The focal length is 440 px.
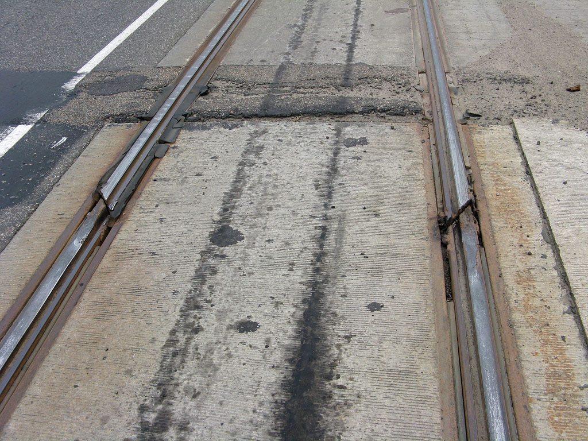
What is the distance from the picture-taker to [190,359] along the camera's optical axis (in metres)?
2.53

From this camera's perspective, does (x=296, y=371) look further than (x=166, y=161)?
No

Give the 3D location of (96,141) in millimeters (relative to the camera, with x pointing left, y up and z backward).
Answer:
(1961, 783, -4344)

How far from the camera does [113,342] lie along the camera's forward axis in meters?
2.64

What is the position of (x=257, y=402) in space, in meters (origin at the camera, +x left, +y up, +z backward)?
(0.19, -0.97, -2.33)

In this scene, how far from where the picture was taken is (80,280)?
9.86 ft

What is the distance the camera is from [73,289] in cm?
295

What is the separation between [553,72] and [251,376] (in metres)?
4.73

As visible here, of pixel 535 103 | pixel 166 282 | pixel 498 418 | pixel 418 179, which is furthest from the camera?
pixel 535 103

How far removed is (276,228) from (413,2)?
5247 mm

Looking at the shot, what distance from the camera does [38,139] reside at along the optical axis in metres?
4.41

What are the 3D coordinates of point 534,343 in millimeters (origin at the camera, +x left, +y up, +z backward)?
(-1372, -701, -2496)

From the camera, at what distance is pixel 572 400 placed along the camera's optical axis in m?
2.26

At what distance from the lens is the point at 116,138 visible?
4.35 meters

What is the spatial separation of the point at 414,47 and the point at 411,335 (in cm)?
413

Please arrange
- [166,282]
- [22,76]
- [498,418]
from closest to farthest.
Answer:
1. [498,418]
2. [166,282]
3. [22,76]

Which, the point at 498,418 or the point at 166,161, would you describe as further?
the point at 166,161

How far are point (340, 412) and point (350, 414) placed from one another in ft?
0.17

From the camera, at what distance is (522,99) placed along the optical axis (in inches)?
177

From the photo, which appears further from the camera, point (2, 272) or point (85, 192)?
point (85, 192)

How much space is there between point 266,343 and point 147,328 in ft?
2.46

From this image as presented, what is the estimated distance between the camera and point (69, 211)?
3561 millimetres

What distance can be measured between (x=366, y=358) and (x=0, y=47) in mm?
6676
